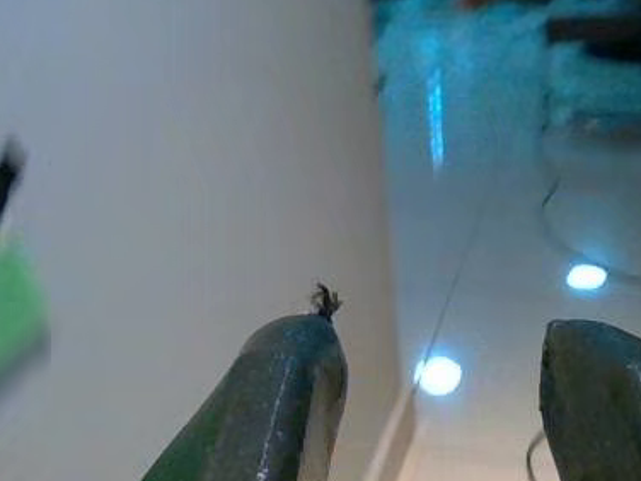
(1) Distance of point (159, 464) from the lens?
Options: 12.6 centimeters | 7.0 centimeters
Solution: 7.0 centimeters
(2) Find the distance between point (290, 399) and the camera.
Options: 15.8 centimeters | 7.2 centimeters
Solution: 7.2 centimeters
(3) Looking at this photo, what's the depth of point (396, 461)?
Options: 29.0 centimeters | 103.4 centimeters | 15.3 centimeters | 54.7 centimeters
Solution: 103.4 centimeters
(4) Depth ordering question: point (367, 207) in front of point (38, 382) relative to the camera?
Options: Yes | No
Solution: No
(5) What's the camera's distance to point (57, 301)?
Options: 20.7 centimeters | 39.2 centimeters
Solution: 39.2 centimeters
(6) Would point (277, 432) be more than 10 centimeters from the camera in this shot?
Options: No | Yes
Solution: No
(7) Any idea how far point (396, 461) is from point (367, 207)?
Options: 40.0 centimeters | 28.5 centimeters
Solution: 40.0 centimeters
